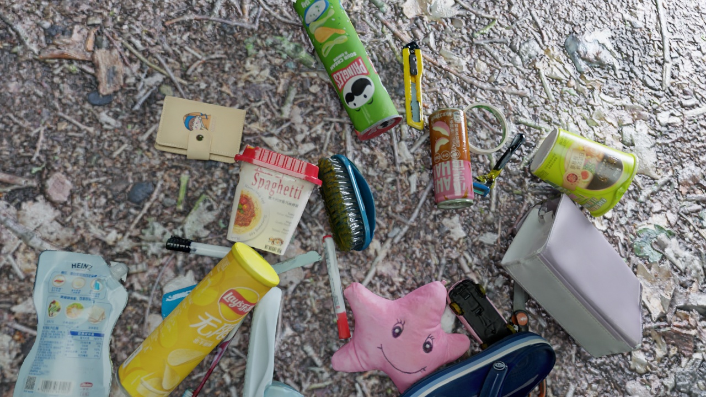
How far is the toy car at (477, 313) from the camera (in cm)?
73.1
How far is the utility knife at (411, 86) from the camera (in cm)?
80.5
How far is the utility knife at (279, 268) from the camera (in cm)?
68.8
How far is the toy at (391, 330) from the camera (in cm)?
68.2
